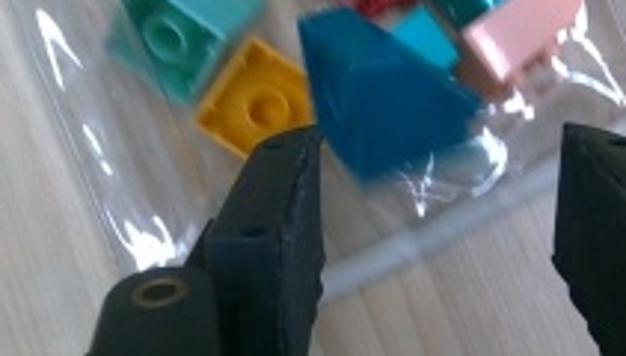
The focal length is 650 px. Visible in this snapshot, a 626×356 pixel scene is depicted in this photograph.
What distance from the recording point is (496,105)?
22.2cm

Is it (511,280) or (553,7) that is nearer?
(553,7)

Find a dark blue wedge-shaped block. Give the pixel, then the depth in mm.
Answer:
[378, 93], 176 mm

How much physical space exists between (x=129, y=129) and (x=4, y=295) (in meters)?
0.061

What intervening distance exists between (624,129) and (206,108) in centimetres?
14.8

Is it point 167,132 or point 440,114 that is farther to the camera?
point 167,132

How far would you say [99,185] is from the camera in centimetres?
21.1

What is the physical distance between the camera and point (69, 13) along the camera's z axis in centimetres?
21.0

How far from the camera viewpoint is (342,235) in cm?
21.7

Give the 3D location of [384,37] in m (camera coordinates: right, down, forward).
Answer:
(0.021, -0.041, 0.185)

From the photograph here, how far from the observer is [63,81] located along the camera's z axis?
210 millimetres

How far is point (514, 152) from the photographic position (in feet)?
0.730

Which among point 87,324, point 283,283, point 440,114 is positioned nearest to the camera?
point 283,283

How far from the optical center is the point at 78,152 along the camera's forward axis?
0.690 feet

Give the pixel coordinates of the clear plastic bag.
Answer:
(57,54)

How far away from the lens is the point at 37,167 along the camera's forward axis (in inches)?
8.24

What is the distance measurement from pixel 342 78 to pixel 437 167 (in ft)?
0.204

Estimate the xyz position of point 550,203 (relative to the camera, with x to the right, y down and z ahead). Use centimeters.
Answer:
(8.5, 0.9, 22.5)

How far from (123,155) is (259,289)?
149mm
